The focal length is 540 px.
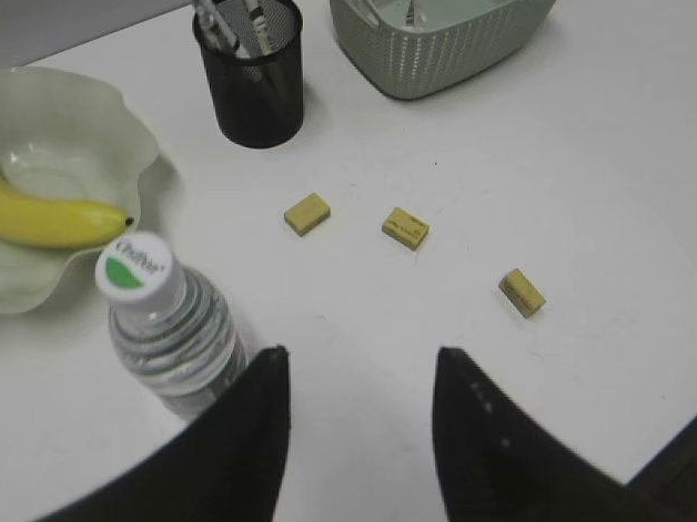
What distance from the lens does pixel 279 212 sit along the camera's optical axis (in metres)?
0.439

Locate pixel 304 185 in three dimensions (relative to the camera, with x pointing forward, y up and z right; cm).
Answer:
(45.3, 6.3, -3.7)

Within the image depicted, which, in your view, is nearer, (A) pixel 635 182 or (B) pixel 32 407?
(B) pixel 32 407

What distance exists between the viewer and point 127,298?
0.727 feet

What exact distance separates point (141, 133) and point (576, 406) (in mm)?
372

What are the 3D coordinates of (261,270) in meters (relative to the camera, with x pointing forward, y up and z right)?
(0.414, -0.007, -0.066)

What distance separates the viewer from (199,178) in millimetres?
451

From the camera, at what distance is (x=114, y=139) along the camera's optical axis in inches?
17.21

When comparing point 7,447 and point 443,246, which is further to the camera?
point 443,246

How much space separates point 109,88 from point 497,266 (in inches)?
13.13

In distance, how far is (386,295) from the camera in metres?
0.410

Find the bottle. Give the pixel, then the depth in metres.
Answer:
(171, 333), 0.248 metres

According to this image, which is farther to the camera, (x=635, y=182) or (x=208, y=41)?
(x=635, y=182)

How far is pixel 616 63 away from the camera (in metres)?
0.535

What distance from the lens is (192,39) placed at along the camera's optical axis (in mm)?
527

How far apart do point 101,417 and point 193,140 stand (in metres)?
0.234

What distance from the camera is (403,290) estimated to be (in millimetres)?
412

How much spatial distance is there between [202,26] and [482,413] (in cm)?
37.1
